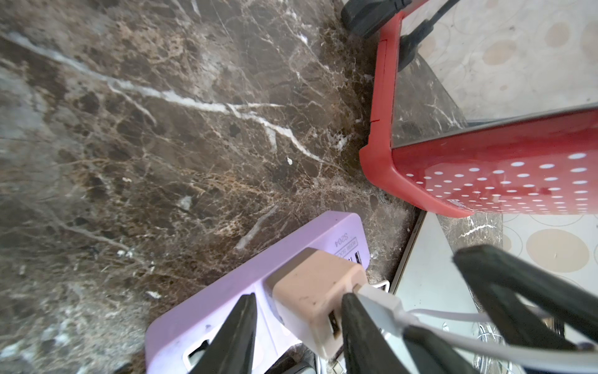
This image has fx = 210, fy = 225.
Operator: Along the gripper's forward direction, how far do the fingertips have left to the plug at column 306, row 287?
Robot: 8 mm
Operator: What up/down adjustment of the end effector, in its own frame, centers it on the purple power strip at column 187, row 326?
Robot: down by 15 mm
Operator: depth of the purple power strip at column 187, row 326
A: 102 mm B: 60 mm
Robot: A: 102 mm
